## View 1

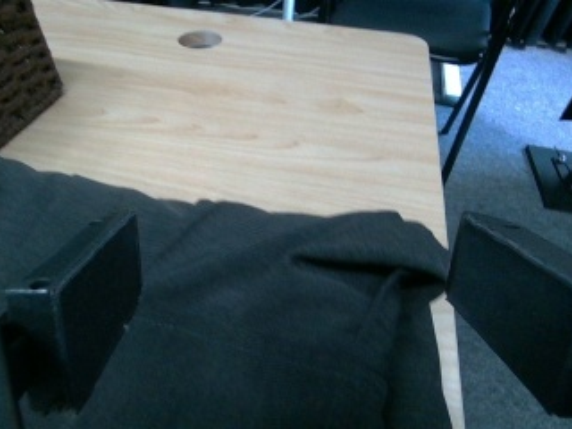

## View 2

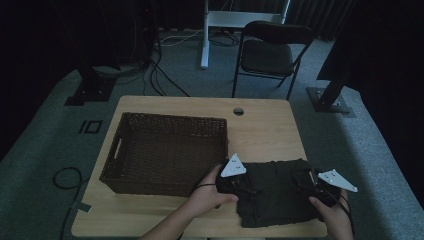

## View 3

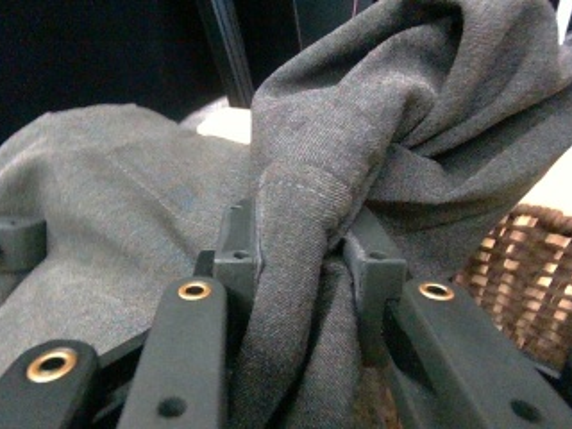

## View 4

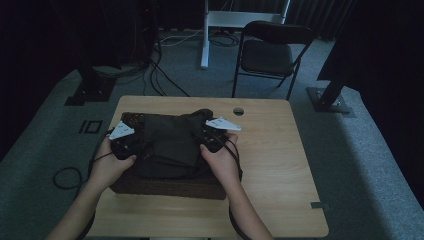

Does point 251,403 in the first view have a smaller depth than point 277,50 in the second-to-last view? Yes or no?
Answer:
Yes.
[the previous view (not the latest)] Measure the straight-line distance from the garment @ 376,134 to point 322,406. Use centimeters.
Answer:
6.0
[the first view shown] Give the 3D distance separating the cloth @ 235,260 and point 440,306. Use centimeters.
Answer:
11.7
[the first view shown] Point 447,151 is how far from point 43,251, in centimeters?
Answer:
126.9
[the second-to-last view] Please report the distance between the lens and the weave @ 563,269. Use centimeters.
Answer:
20.1
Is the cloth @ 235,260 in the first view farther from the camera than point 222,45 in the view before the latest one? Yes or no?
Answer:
No.
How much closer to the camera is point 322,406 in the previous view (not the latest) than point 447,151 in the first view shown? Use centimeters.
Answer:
117.9
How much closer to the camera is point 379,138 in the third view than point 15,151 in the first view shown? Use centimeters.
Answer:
18.3
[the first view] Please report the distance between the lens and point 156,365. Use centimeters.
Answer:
14.2
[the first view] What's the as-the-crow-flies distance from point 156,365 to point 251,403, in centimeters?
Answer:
3.9
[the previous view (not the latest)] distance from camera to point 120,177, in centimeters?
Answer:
16.4
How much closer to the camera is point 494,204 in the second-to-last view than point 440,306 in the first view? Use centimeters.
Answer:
8.5
